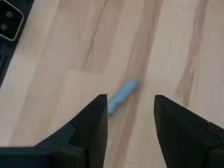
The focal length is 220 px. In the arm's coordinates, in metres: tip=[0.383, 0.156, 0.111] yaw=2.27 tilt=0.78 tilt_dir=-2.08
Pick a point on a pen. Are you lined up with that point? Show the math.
Pen: pixel (121, 95)
Going straight down, the gripper lands at: (158, 123)
Offset right in the image ≈ -0.033 m
Offset up in the image ≈ 0.029 m
Image right, in the arm's axes = (cos(yaw), sin(yaw)) = (cos(2.27), sin(2.27)) = (-0.644, 0.765)
Image up, in the arm's axes = (-sin(yaw), cos(yaw)) = (-0.765, -0.644)
Move = offset right × image right + offset up × image up = -0.033 × (-0.644, 0.765) + 0.029 × (-0.765, -0.644) = (-0.001, -0.044) m
New position = tip + move = (0.383, 0.156) + (-0.001, -0.044) = (0.382, 0.112) m
Length of the move = √((-0.001)² + (-0.044)²) = 0.044 m
Lined up (within 0.02 m)? 0.044 ≥ 0.02, so no
